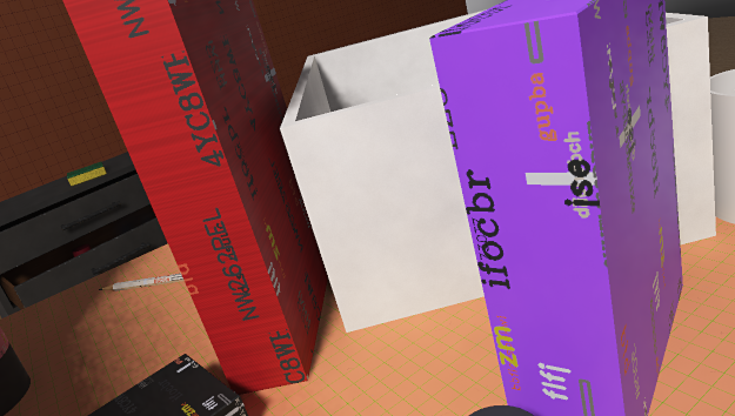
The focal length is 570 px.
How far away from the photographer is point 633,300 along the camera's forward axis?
0.269 meters

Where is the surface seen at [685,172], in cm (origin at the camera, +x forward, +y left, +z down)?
(41.4, -23.7, -2.7)

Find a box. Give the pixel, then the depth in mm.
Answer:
[572,196], 225 mm

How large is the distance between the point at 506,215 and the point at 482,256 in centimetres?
2.7

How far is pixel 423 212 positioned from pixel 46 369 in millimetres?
371

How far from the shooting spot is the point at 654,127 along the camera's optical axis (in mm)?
301

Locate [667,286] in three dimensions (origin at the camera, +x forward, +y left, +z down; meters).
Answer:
(0.341, -0.183, 0.048)

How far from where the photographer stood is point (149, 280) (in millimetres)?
624

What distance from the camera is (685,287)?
38.9 centimetres

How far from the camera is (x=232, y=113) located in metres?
0.372

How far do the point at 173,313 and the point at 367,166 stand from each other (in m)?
0.277

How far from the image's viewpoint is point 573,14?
7.58 inches

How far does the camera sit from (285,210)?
444mm

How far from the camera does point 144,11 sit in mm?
311

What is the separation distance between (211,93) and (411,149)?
0.138 m
